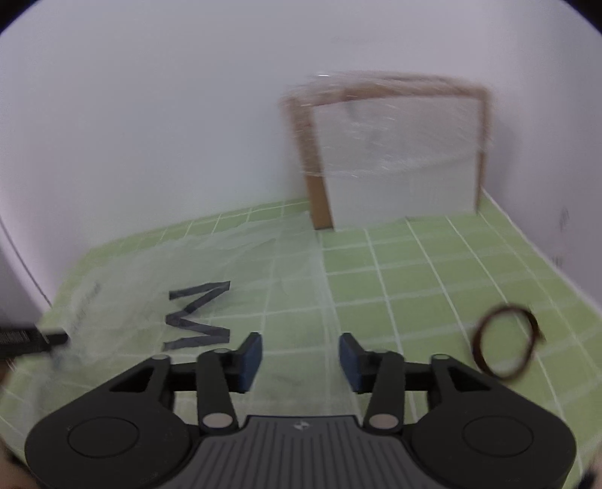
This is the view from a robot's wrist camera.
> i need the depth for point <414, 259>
Around 0.244 meters.
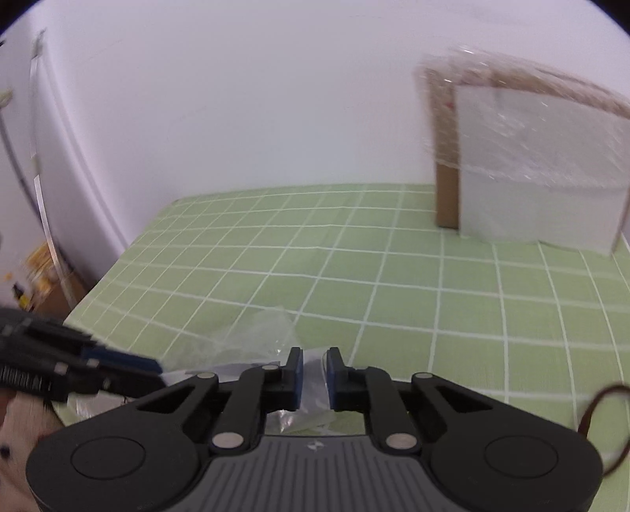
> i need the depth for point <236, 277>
Around 0.247 meters.
